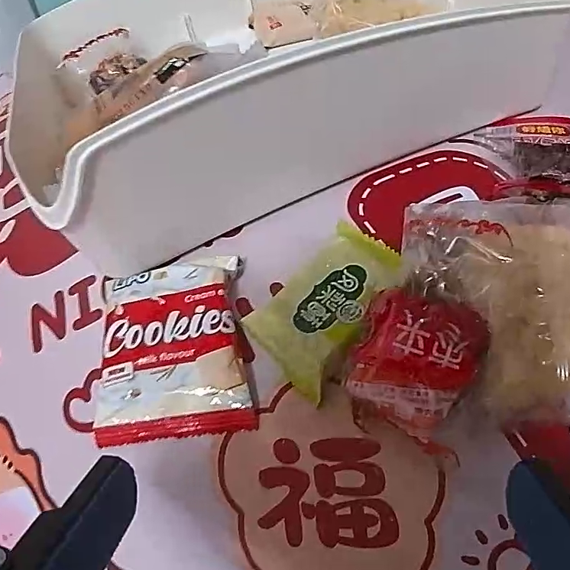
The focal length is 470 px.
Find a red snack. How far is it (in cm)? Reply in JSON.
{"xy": [418, 357], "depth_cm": 14.4}
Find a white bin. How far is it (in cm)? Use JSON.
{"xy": [303, 119], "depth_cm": 18.8}
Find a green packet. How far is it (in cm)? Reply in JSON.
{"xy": [312, 319], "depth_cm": 18.2}
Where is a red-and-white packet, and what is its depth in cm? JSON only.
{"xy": [172, 364], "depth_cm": 18.1}
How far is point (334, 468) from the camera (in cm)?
16.9
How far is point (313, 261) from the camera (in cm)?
19.8
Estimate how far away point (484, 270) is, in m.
0.153
